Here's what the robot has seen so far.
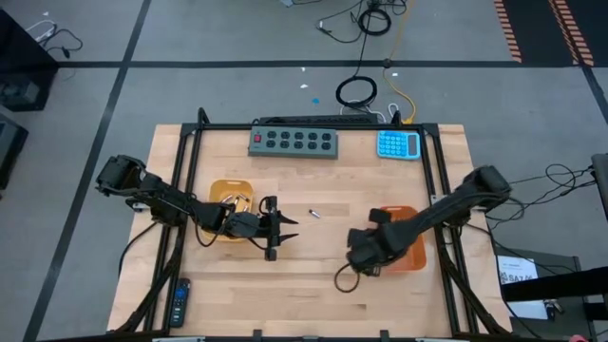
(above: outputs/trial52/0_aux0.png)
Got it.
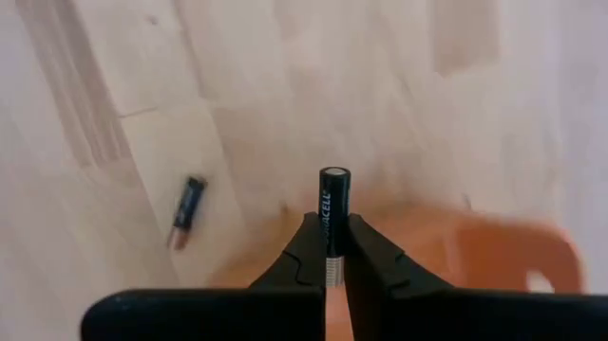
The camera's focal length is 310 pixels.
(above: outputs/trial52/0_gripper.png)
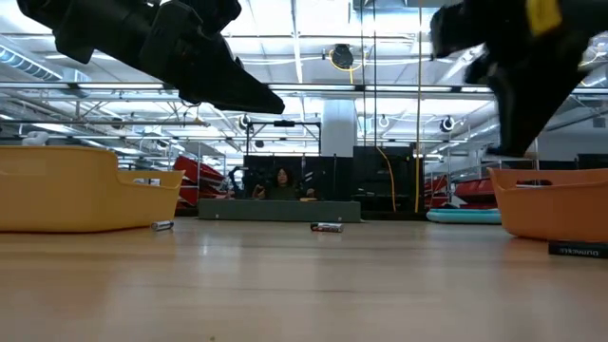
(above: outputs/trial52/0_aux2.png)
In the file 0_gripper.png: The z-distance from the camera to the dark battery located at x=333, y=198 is 9.6 centimeters.
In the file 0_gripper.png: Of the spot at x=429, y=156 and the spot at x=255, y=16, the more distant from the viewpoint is the spot at x=429, y=156.
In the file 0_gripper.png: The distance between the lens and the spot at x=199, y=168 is 17.0 centimeters.
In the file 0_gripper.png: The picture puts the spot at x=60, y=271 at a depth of 16.3 centimeters.
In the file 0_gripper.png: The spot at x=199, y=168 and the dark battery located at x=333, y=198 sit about 10.1 centimeters from each other.
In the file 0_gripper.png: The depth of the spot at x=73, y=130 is 15.2 centimeters.
